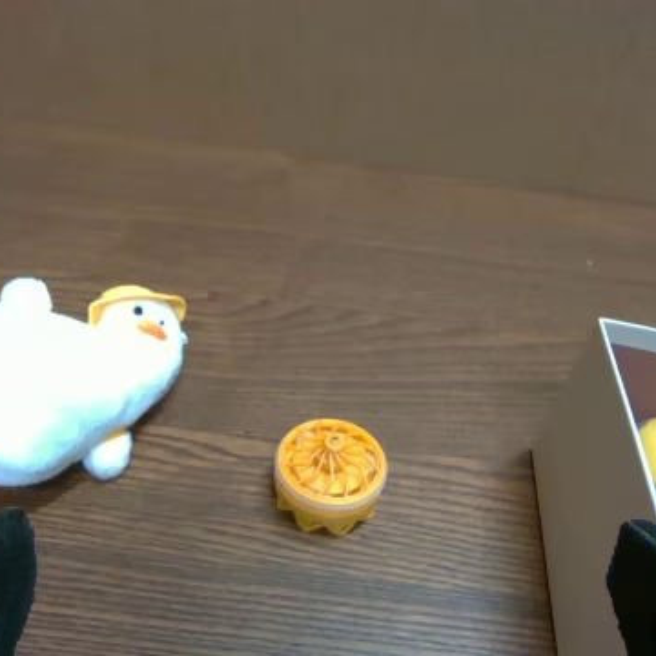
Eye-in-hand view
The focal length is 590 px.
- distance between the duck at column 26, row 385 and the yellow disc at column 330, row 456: 5.3 inches
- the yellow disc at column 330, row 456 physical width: 2.0 inches
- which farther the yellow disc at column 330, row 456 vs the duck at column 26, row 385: the yellow disc
